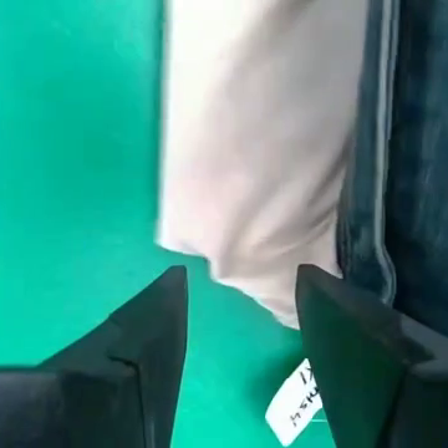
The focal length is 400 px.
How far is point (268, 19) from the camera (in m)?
0.14
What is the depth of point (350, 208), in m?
0.15
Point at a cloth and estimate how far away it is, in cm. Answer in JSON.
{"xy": [265, 55], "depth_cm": 14.2}
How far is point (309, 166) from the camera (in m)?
0.16
